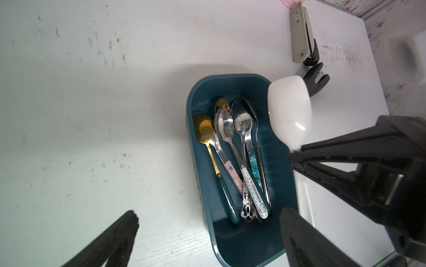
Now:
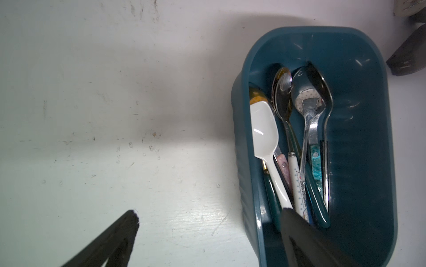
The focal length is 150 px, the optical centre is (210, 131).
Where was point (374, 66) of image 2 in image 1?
hidden
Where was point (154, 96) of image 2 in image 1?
[124, 124]
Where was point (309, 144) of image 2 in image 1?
[247, 151]
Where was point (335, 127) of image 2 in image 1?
[264, 137]
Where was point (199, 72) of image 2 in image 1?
[160, 104]
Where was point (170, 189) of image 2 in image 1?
[139, 200]
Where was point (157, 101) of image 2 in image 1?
[127, 128]
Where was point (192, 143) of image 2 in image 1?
[157, 159]
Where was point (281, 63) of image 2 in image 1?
[221, 95]
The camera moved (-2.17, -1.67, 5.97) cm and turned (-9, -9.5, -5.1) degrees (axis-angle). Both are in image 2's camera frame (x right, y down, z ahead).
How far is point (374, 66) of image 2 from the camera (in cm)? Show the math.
Match in image 1: hidden, so can't triangulate
Depth by eye ~ 15.8 cm
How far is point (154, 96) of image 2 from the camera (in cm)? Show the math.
Match in image 1: (124, 124)
Lens distortion: small
Corrected for the turn = (124, 124) rotated by (9, 9.5, 5.1) degrees = (155, 95)
Parallax in x = 155 - 154 = 1 px, too small to triangulate
Depth by eye ~ 17.3 cm
